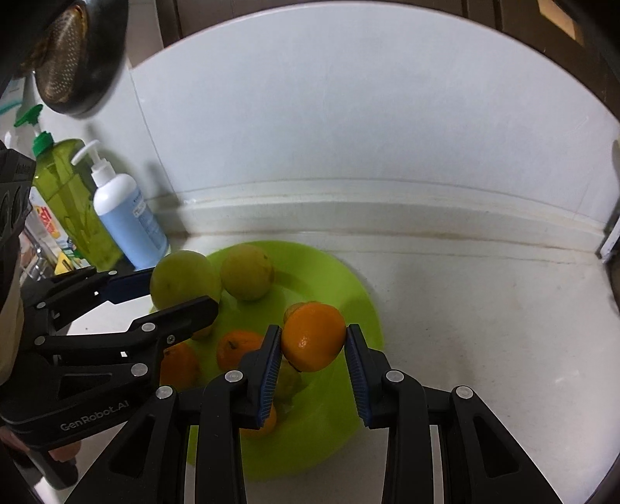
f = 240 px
Which would the camera see as farther away: the glossy orange at (314,337) or the white tabletop at (484,310)?
a: the white tabletop
b: the glossy orange
a
I'd like the distance from the camera to the surface at (467,207).
a: 932 millimeters
b: 108 millimeters
c: 454 millimeters
d: 221 millimeters
d
Report the depth value at the surface at (452,174).
a: 209 millimeters
b: 63 millimeters
c: 35 millimeters
d: 115 millimeters
a
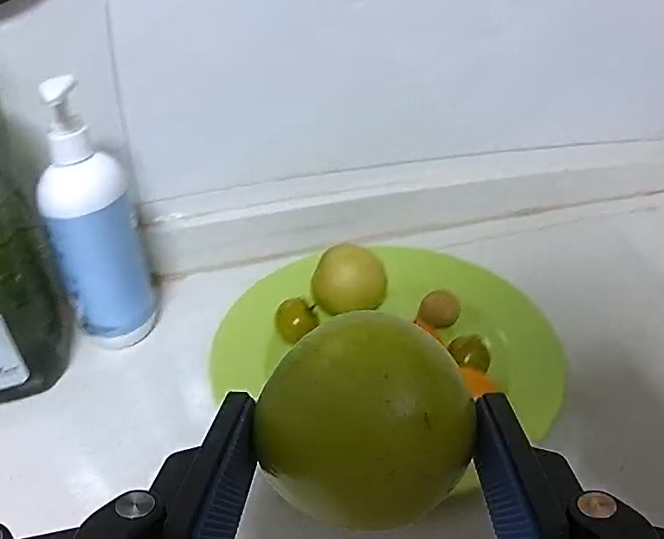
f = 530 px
Which would the camera see as farther away: the lime-green plastic plate at (523,313) or the big round green fruit at (364,421)?
a: the big round green fruit
b: the lime-green plastic plate
b
I'd like the distance from the camera to the surface at (258,511).
a: 68 millimeters
b: 132 millimeters
c: 35 millimeters
d: 255 millimeters
d
Report the depth value at the surface at (368,93).
a: 403 millimeters
b: 759 millimeters
c: 1432 millimeters
a
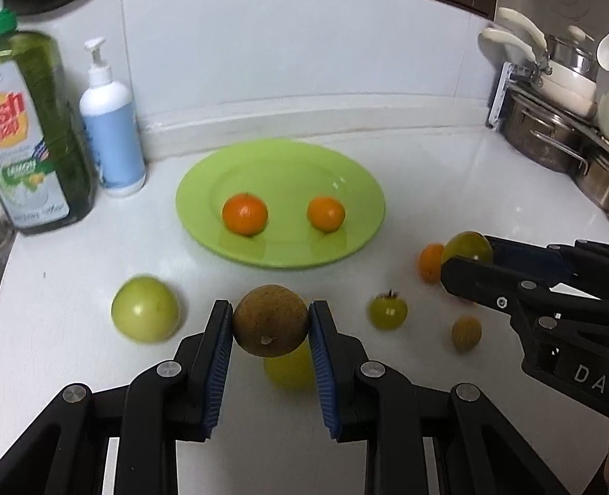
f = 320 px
Which would the camera see as farther away: the white counter at (64,290) or the round brown fruit at (271,319)?
a: the round brown fruit
b: the white counter
b
I'd like the distance from the camera to the green plate at (357,182).
a: 699 millimeters
b: 189 millimeters
c: 98 millimeters
d: 363 millimeters
d
Report the depth value at the pale green fruit at (146,307).
a: 189 millimeters
b: 320 millimeters
a
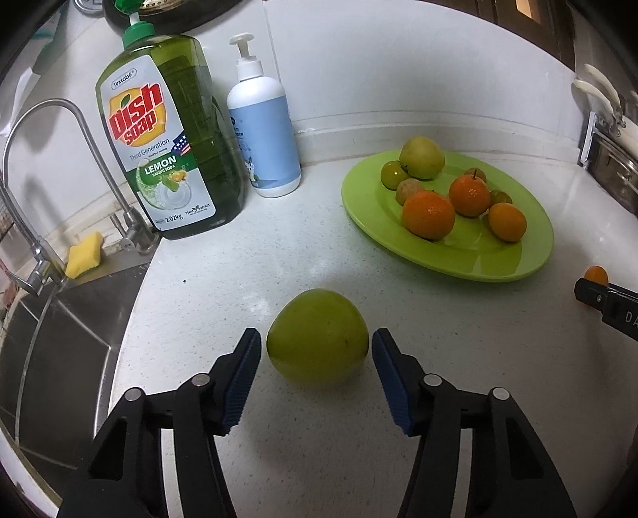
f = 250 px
Which would the camera see as farther away: the green fruit at (317,337) or the surface at (297,93)?
a: the green fruit at (317,337)
b: the surface at (297,93)
b
I'd like the distance from the camera to the surface at (325,452).
a: 213 millimeters
b: 99 millimeters
c: 456 millimeters
d: 978 millimeters
b
Report the depth value at the surface at (234,168).
a: 130 millimeters
b: 240 millimeters
c: 443 millimeters
d: 70 millimeters
b
